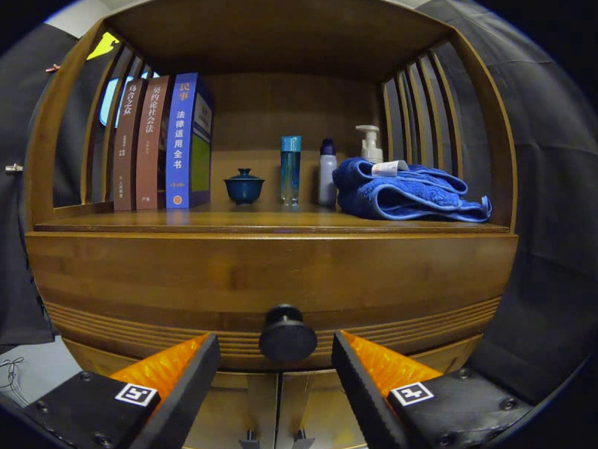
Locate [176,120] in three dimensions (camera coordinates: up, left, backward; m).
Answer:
(0.188, 0.182, -0.307)

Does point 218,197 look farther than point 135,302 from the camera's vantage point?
Yes

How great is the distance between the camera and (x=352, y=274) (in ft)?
0.570

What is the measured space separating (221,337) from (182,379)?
0.301 feet

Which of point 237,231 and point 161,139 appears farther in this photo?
point 161,139

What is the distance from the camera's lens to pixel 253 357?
172mm

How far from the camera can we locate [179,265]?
15.4 cm

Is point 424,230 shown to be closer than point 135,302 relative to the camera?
No

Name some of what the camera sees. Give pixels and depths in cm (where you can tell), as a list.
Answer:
- pump bottle [370,143]: 43.5 cm
- small dark blue lidded cup [244,186]: 39.2 cm
- folded blue towel [403,191]: 22.9 cm
- blue bottle [290,169]: 41.7 cm
- round black knob [287,334]
- white bottle [327,172]

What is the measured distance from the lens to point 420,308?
0.623 ft

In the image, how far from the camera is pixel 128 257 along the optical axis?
0.148m

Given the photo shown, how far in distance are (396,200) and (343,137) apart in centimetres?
33.1

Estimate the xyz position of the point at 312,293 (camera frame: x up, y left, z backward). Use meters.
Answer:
(-0.057, -0.010, -0.171)

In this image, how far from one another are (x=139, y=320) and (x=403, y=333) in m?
0.235

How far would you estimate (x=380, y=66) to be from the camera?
399mm

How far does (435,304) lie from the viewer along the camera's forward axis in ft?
0.631

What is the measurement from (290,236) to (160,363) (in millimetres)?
121

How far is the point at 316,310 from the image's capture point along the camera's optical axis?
174mm
